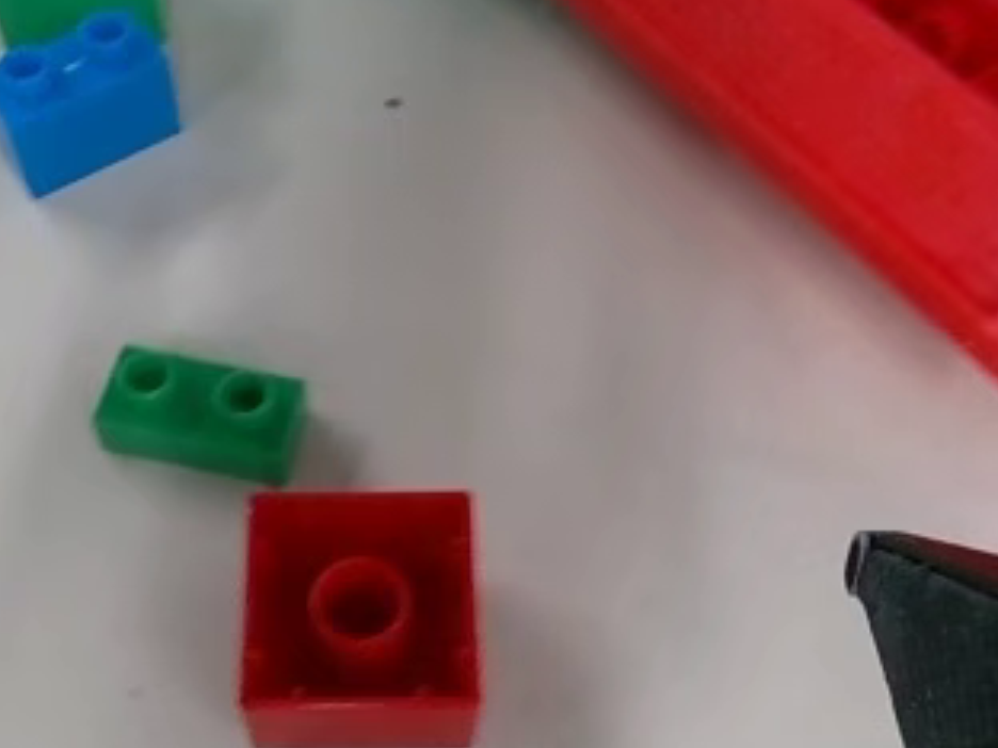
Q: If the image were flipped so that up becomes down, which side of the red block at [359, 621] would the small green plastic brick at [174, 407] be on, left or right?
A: Left
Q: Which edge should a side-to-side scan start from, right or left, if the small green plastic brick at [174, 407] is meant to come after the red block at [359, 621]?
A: Right
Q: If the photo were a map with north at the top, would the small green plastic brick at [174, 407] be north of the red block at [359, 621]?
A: Yes
